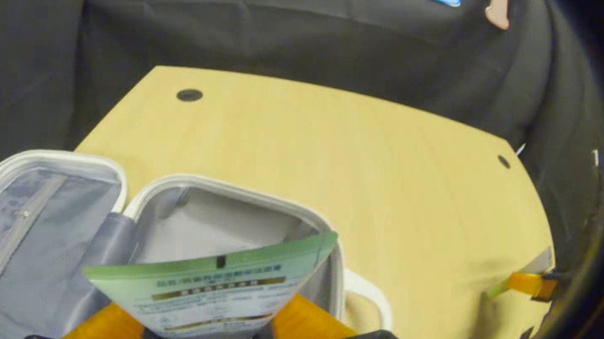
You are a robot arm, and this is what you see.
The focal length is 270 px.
The difference in camera distance, the spot at pixel column 327, row 149 minus the spot at pixel column 200, row 196, is 9 in.
Compared with the spot at pixel column 353, row 271, the spot at pixel column 347, row 61 is farther from the lens by 21 in.
The extra depth of the spot at pixel column 12, row 164 over the spot at pixel column 304, row 265 is 5 in.
Measured point to point, the spot at pixel column 347, row 61 and the spot at pixel column 327, row 149 are 21 in apart.
